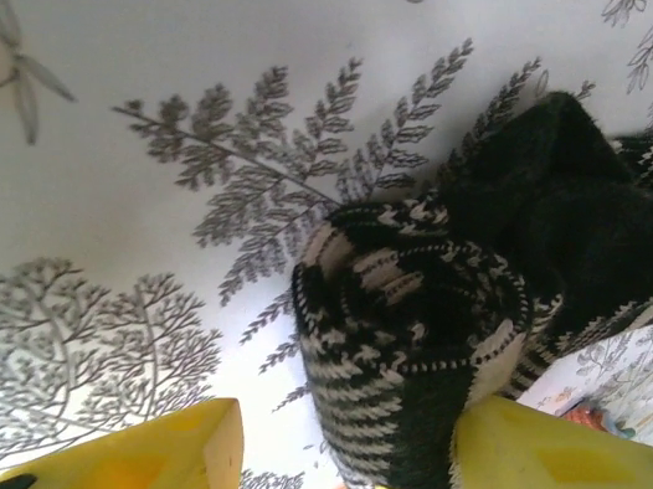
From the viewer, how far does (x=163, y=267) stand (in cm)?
7.8

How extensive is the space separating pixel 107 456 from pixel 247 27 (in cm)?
6.3

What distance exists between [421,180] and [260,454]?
86 mm

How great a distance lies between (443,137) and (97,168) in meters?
0.058

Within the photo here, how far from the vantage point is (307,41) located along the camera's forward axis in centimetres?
6.6

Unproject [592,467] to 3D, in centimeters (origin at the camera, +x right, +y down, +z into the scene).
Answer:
(3.8, 3.2, 6.8)

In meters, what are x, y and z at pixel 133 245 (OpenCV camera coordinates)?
(-0.029, 0.000, 0.073)

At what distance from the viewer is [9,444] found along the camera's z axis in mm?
87

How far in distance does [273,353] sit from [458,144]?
0.058 meters

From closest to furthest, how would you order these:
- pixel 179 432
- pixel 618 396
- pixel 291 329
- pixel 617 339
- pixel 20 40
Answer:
pixel 20 40, pixel 179 432, pixel 291 329, pixel 617 339, pixel 618 396

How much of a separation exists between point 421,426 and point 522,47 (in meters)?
0.068

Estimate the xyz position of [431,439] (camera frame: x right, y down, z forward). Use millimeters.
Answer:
(19, 35, 85)

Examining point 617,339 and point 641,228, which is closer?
point 641,228

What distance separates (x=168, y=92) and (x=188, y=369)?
5.6 cm

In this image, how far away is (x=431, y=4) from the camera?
71mm

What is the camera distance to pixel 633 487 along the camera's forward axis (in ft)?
0.191

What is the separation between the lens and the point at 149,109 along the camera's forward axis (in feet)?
0.204

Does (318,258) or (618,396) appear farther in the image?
(618,396)

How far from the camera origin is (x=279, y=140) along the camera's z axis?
74 millimetres

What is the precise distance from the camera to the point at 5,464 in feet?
0.294

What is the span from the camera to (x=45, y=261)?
69mm

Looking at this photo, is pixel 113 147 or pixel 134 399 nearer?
pixel 113 147

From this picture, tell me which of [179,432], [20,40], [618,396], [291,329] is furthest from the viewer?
[618,396]
